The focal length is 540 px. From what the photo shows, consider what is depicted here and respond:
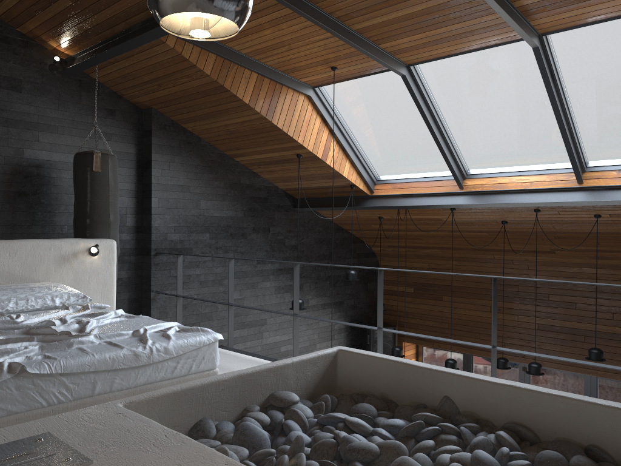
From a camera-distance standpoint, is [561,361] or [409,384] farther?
[561,361]

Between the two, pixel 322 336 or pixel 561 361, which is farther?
pixel 322 336

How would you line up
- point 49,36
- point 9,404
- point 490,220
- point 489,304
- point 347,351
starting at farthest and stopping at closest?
point 489,304 > point 490,220 > point 49,36 > point 347,351 > point 9,404

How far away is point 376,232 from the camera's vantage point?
8.75 m

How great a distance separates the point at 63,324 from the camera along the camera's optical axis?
309 centimetres

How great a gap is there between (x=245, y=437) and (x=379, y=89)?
4.71 metres

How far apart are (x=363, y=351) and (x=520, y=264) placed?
5880 mm

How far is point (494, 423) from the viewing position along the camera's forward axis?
2271 mm

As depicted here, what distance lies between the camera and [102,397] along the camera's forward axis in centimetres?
250

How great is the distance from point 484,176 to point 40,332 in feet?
16.2

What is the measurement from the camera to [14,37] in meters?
5.41

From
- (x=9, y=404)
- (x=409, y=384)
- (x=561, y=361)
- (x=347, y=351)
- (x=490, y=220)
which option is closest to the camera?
(x=9, y=404)

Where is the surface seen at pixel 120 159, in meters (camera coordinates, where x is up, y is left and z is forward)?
(0.85, 2.22, 6.28)

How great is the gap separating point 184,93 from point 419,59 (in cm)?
250

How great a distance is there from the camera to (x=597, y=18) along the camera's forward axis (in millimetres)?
4211

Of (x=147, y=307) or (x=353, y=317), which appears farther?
(x=353, y=317)

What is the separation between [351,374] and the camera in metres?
2.80

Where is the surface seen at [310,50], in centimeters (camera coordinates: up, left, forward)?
(179, 0, 529)

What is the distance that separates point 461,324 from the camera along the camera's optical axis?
28.5ft

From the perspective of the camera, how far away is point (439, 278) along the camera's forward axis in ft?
29.4

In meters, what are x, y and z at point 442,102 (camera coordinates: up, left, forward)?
(1.38, -1.41, 5.75)

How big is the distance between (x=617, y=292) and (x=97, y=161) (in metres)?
6.63

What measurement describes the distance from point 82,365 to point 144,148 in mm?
4459
